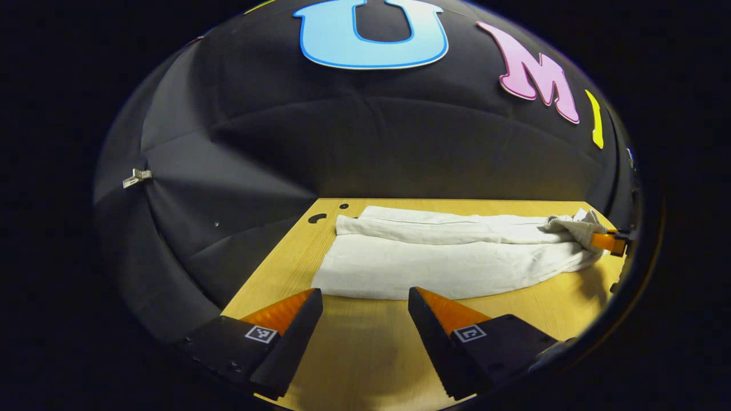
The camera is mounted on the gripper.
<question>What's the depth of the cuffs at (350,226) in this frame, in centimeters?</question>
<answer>33.8 cm</answer>
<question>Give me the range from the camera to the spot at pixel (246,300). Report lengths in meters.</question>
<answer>0.195 m</answer>
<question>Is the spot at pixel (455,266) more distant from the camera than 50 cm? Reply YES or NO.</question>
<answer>NO</answer>
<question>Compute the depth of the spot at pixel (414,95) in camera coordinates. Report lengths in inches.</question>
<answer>10.5 in</answer>
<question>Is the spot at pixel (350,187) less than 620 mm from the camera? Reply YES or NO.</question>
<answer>YES</answer>
